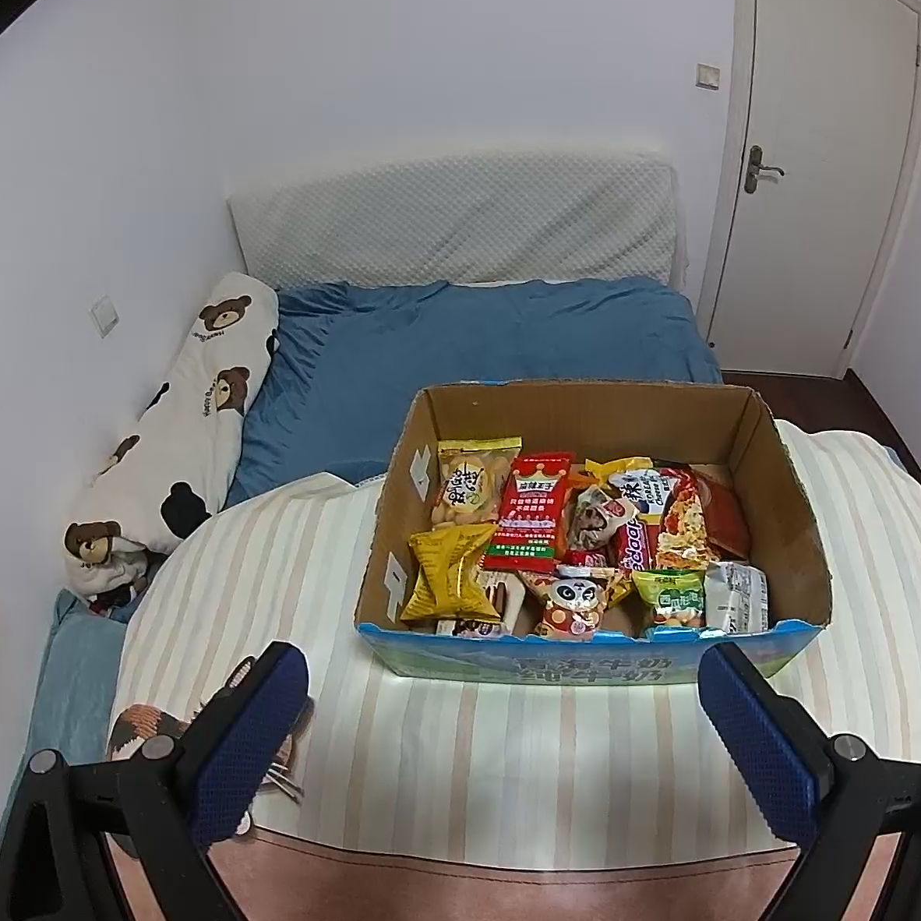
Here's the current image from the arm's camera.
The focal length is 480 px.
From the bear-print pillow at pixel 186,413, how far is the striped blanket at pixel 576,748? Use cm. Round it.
Roughly 113 cm.
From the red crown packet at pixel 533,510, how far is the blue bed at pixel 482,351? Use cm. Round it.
Roughly 90 cm.
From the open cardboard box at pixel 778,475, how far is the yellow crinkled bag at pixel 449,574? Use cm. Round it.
Roughly 29 cm.
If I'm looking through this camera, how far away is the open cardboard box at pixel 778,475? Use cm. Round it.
Roughly 37 cm.
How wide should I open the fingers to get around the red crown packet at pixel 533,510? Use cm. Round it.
Roughly 6 cm.
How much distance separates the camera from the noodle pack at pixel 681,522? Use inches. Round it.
Roughly 16 in.
